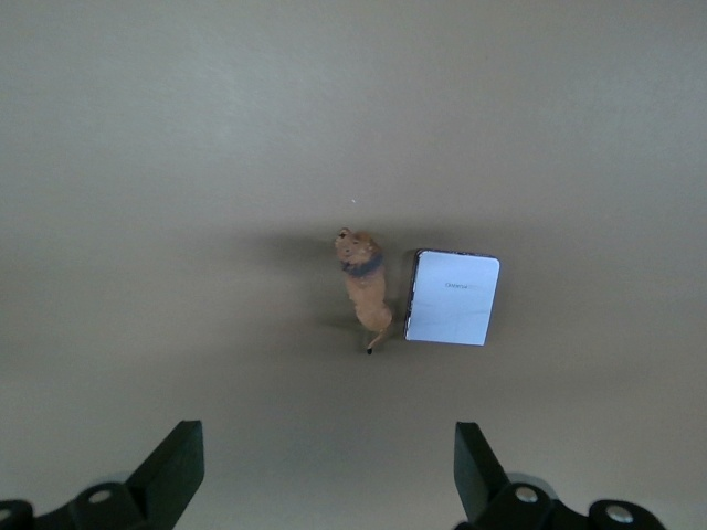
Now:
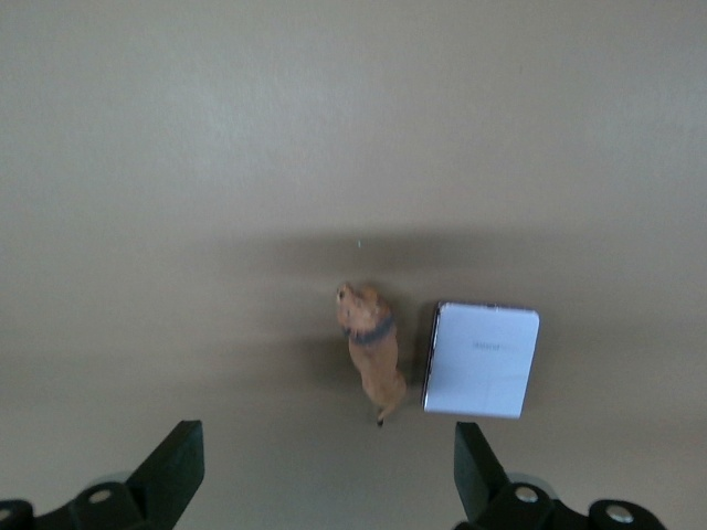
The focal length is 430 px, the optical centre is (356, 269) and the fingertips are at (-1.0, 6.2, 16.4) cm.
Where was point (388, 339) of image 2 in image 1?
[378, 275]
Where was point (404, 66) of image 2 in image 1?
[392, 53]
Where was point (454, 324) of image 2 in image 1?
[431, 267]
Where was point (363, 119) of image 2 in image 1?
[358, 96]
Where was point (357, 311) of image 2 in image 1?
[355, 247]
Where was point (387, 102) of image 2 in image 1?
[377, 82]
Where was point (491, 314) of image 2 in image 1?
[460, 259]
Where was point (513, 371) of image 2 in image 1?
[478, 307]
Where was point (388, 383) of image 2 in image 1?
[377, 312]
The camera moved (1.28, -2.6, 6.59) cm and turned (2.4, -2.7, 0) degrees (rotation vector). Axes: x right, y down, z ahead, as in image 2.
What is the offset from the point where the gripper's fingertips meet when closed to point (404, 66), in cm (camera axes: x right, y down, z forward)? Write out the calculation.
Same point in image 1: (392, 53)
Lens distortion: small
Corrected for the turn = (392, 53) rotated by (-2.4, 2.7, 0) degrees = (412, 74)
Shift in x = 412 - 404 = 8 px, too small to triangulate
Depth ≈ 28.1 cm
Right of the camera = (x - centre x) * depth / focal length = (404 - 356) * 28.1 / 430 = 3.1 cm
Down from the camera = (y - centre y) * depth / focal length = (66 - 269) * 28.1 / 430 = -13.3 cm
Offset = (right, down, depth) - fingertips = (3.1, -13.3, 28.1) - (-1.0, 6.2, 16.4) = (4.1, -19.5, 11.7) cm
Would the fingertips close on that exact spot? no
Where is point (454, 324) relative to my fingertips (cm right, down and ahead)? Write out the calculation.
Same point in image 1: (431, 267)
Lens distortion: small
Corrected for the turn = (431, 267) rotated by (-2.4, 2.7, 0) degrees = (452, 285)
Shift in y = 285 - 324 = -39 px
Pixels from centre = 285 - 269 = 16 px
Depth = (focal length * move down - pixels from centre * move ahead) / shift = (430 * (-2.6) - 16 * 6.59) / (-39) = (-1118 - 105.44) / (-39) = -1223.44 / (-39) = 31.4 cm
Right of the camera = (x - centre x) * depth / focal length = (454 - 356) * 31.4 / 430 = 7.2 cm
Down from the camera = (y - centre y) * depth / focal length = (324 - 269) * 31.4 / 430 = 4.0 cm
Offset = (right, down, depth) - fingertips = (7.2, 4.0, 31.4) - (-1.0, 6.2, 16.4) = (8.2, -2.2, 15.0) cm
Would the fingertips close on that exact spot? no
